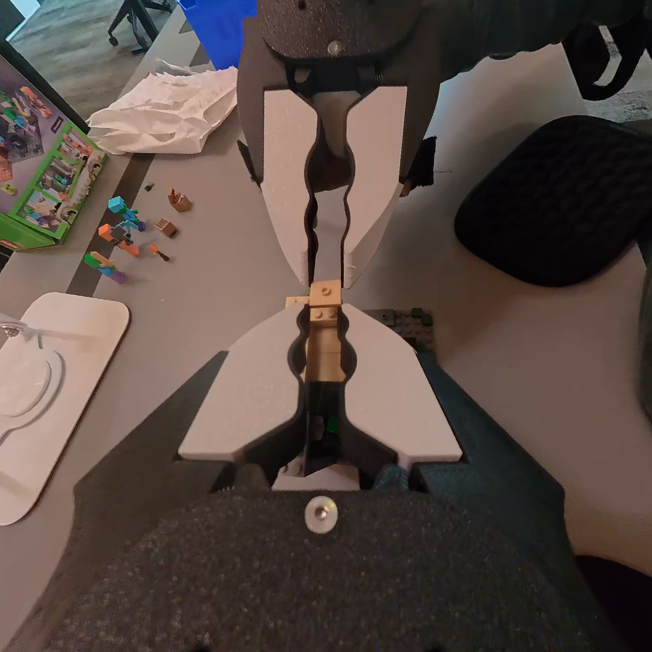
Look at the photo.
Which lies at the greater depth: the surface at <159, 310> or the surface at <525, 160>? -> surface at <159, 310>
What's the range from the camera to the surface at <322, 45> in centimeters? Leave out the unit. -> 12.0
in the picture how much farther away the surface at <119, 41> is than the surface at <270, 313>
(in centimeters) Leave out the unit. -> 237.0
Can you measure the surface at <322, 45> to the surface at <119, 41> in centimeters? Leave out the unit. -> 415.8
